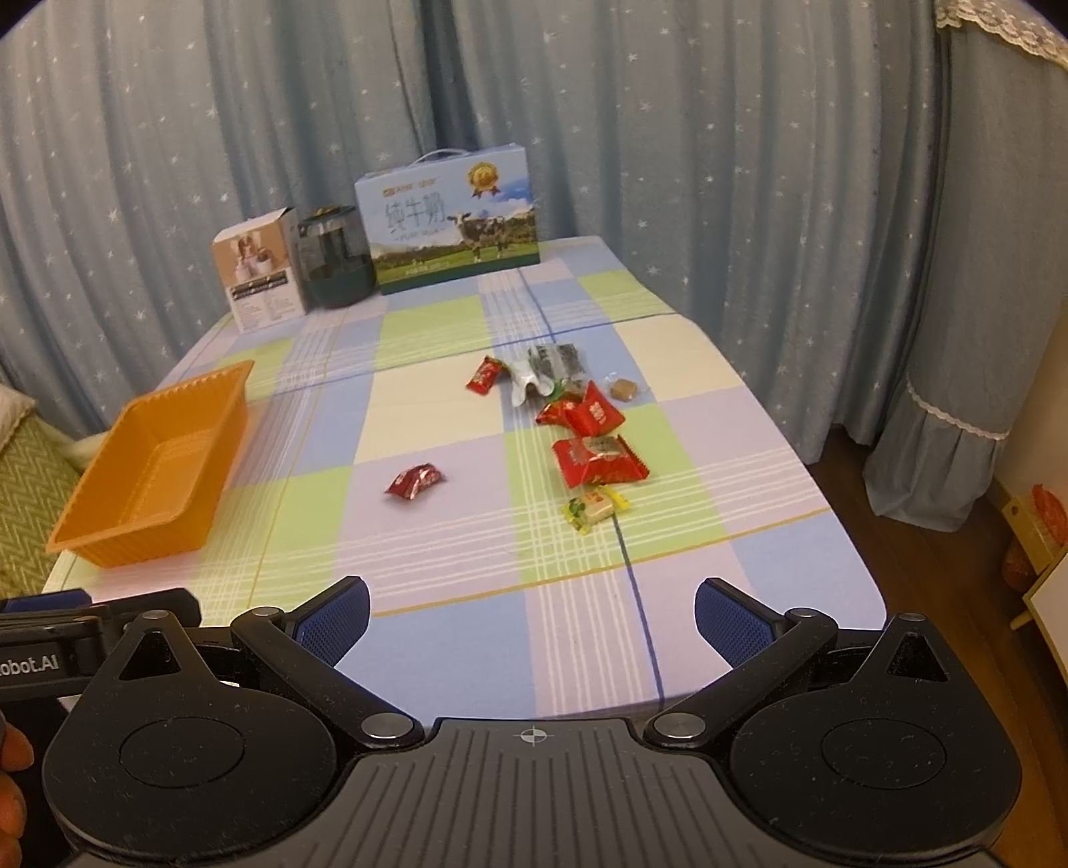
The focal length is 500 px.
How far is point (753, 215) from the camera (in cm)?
102.4
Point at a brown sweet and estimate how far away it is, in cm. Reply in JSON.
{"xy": [625, 389], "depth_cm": 47.8}
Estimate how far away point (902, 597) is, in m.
1.030
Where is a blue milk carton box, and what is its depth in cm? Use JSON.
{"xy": [454, 224], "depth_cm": 73.9}
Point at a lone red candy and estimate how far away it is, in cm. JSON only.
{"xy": [414, 481], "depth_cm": 40.8}
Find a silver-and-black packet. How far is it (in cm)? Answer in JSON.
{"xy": [548, 368], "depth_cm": 50.6}
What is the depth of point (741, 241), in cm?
107.3
